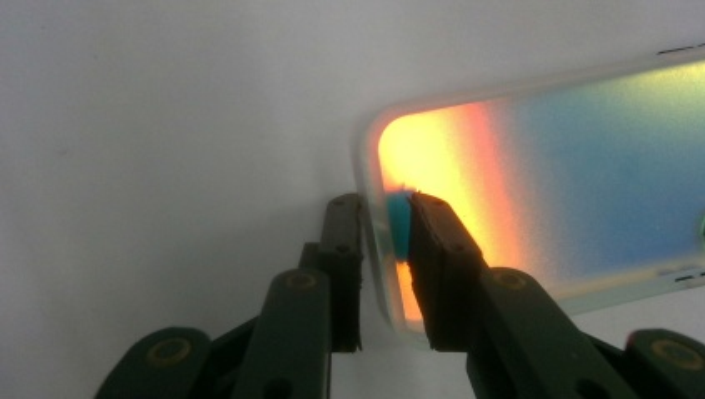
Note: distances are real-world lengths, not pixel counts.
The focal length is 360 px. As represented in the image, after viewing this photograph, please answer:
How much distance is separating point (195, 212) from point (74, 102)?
0.044 metres

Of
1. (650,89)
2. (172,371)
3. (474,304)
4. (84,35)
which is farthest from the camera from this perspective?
(650,89)

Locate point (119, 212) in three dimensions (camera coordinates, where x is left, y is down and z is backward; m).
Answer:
(0.069, 0.004, -0.107)

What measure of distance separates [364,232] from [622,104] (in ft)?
0.331

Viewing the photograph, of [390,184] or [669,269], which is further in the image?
[669,269]

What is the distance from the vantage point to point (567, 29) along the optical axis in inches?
4.50

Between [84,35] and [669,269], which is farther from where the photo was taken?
[669,269]

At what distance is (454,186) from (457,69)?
3.7cm

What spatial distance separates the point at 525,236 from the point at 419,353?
0.054 m

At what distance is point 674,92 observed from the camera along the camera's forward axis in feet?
0.406

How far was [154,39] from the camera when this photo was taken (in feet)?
0.320

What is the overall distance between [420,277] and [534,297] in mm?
27

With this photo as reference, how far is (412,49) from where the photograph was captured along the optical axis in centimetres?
10.9

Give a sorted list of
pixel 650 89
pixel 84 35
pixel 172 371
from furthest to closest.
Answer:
pixel 650 89 → pixel 84 35 → pixel 172 371

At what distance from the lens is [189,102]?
0.102 metres

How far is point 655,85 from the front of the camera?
0.402 ft

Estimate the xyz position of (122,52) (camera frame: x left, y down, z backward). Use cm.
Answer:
(6.2, -4.0, -9.7)

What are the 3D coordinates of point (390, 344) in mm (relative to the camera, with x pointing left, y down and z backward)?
(-12, 47, -117)

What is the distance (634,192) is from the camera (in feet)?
0.427

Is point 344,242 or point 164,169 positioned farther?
point 164,169

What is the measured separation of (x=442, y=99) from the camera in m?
0.114

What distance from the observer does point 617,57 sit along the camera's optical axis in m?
0.119

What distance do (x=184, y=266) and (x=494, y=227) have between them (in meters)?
0.098
